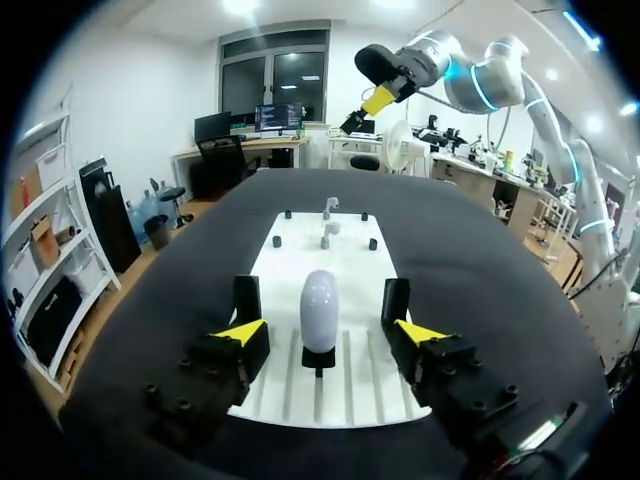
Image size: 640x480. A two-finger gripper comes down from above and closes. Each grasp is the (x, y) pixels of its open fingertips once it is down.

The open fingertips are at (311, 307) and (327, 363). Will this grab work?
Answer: No

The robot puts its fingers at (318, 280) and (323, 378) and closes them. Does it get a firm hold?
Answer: Yes

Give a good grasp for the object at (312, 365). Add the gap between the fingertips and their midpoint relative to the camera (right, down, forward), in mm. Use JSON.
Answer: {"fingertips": [[284, 328], [352, 326]], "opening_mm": 45, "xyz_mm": [-7, 55, 132]}

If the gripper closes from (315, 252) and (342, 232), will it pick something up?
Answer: Yes

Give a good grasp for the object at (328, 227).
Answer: [[321, 233], [339, 254]]

